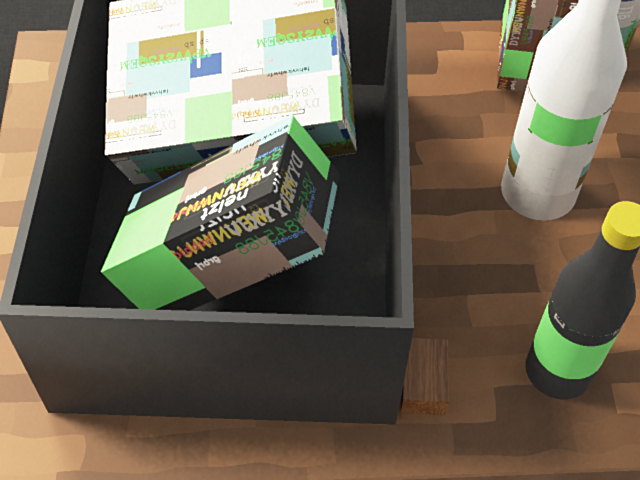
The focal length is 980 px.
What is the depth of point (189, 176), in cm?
81.2
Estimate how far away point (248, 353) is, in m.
0.746
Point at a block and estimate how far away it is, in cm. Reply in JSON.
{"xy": [426, 378], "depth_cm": 84.1}
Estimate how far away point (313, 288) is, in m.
0.919
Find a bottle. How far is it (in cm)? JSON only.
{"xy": [587, 309], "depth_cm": 74.5}
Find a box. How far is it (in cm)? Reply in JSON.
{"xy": [222, 78], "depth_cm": 82.8}
